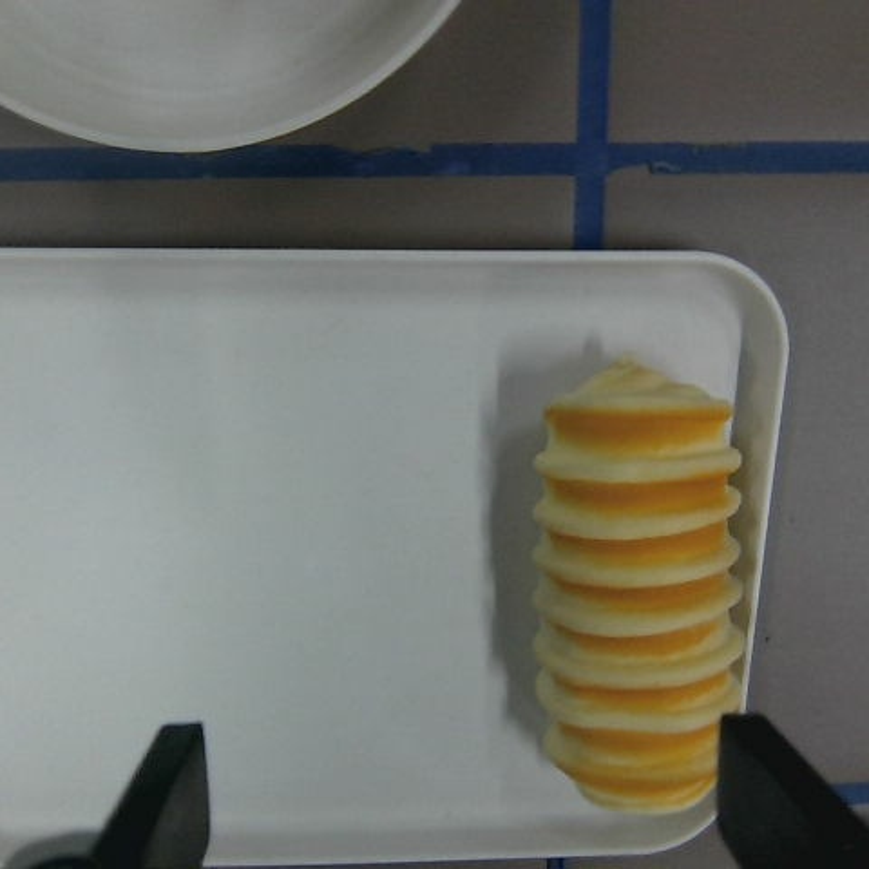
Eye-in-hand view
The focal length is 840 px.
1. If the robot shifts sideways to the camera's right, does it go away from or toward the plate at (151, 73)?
Away from
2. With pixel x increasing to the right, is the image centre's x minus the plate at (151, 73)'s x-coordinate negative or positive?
Positive
